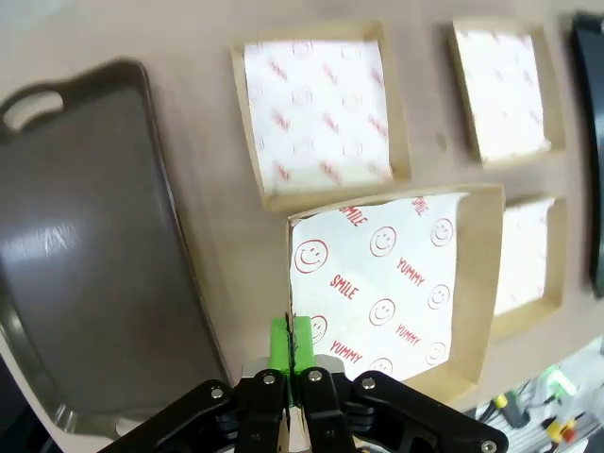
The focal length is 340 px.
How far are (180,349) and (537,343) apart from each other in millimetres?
468

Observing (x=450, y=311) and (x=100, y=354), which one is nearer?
(x=450, y=311)

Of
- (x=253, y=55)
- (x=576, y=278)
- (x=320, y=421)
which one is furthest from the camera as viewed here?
(x=576, y=278)

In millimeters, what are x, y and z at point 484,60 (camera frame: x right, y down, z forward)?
(194, -177, 284)

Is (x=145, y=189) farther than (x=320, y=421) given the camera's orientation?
Yes

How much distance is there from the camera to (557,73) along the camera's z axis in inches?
11.66

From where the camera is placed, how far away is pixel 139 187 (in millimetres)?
291

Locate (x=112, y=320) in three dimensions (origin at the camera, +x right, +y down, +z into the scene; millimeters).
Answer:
(-193, 92, 317)

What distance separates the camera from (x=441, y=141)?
31.0 cm

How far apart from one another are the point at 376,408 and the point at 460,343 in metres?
0.142

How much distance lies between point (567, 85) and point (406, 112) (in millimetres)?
243

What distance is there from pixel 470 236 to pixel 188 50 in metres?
0.277

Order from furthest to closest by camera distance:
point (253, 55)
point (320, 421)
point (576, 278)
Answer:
point (576, 278) > point (253, 55) > point (320, 421)

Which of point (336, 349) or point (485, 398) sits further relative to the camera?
point (485, 398)

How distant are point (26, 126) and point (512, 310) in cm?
59.3

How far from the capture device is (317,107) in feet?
0.948

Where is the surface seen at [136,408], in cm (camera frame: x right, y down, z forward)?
(-19.2, 21.0, 34.3)

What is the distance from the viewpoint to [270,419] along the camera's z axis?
85 mm

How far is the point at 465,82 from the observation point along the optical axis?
0.919 ft

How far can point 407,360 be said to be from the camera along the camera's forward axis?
0.201m

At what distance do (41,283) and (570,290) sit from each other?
0.673 m

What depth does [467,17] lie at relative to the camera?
0.928ft

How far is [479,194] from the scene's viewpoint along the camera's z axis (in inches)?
6.97
